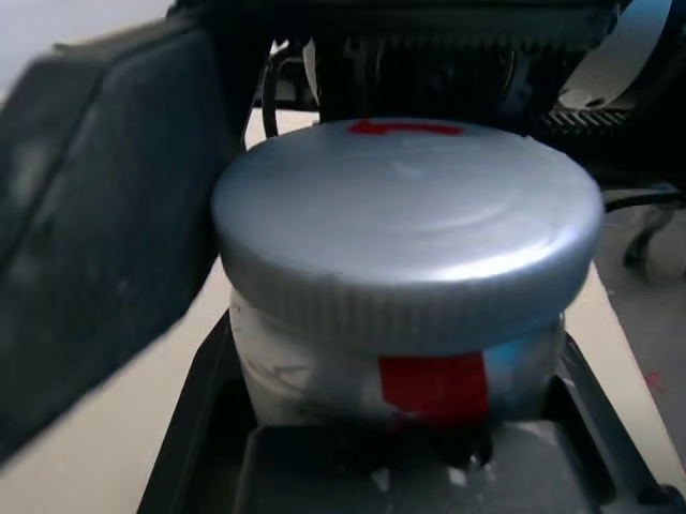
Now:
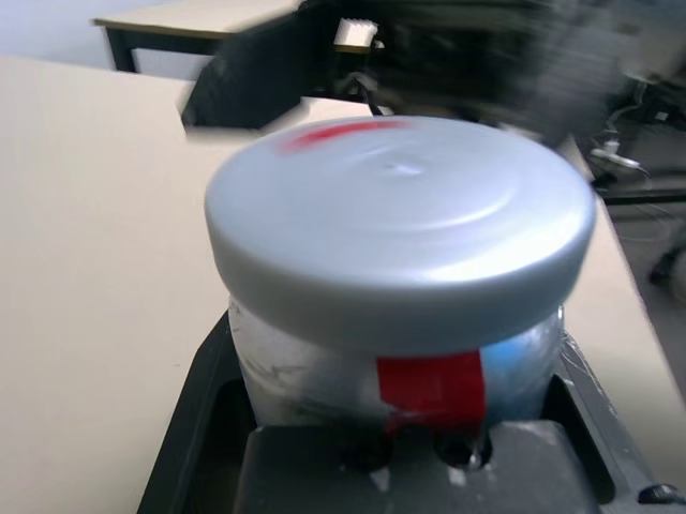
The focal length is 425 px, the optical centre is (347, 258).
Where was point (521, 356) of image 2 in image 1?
on the gripper
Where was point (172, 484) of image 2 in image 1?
on the gripper
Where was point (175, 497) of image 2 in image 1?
on the gripper
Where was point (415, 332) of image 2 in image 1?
on the gripper
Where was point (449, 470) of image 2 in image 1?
on the gripper
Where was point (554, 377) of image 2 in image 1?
on the gripper
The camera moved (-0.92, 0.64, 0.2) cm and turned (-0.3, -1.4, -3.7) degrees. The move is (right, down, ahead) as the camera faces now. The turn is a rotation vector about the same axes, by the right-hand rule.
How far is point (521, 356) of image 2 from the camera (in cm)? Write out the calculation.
In image 1: it moves with the camera, so can't triangulate
Estimated depth ≈ 6.8 cm
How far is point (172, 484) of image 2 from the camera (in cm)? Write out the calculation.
In image 1: it moves with the camera, so can't triangulate
Estimated depth ≈ 6.4 cm
